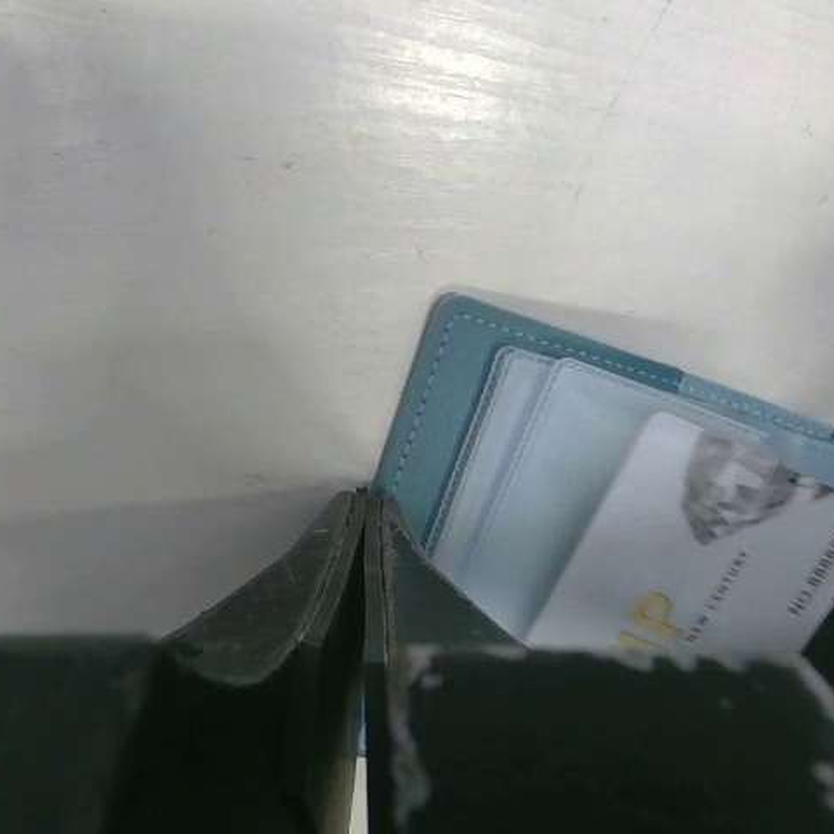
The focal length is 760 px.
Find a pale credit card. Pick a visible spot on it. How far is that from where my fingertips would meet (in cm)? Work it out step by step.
Where the fingertips would meet: at (370, 509), depth: about 14.9 cm
Pale credit card: at (723, 546), depth: about 15.6 cm
Ahead = object depth - fingertip depth = 15.6 - 14.9 = 0.7 cm
Right of the fingertips: about 7.3 cm
Down from the fingertips: about 0.8 cm
Distance = sqrt(ahead^2 + right^2 + down^2) = sqrt(0.7^2 + 7.3^2 + 0.8^2) = 7.4 cm
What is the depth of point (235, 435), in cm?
13.4
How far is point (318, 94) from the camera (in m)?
0.12
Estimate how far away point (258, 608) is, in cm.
8.8
